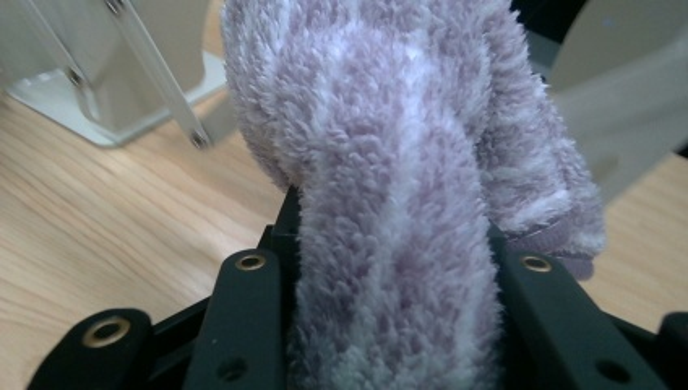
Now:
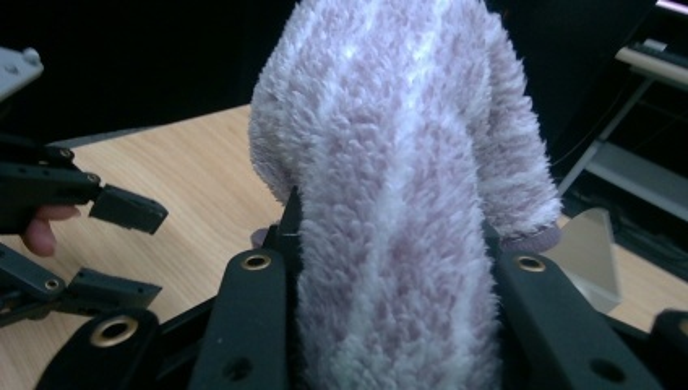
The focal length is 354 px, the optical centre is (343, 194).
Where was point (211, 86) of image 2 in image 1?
out of view
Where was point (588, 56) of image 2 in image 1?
out of view
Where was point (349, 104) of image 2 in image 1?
moved
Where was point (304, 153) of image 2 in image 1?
moved
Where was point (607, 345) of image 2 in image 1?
on the gripper
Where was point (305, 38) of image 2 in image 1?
moved
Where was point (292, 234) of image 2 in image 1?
on the gripper
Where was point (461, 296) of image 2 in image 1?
moved
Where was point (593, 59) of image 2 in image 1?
out of view
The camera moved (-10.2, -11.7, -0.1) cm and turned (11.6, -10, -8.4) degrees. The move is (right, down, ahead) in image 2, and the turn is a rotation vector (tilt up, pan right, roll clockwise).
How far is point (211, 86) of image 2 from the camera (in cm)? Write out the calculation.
Same point in image 1: out of view, so can't triangulate
Estimated depth ≈ 119.0 cm
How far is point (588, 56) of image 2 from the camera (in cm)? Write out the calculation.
Same point in image 1: out of view, so can't triangulate
Estimated depth ≈ 128.8 cm
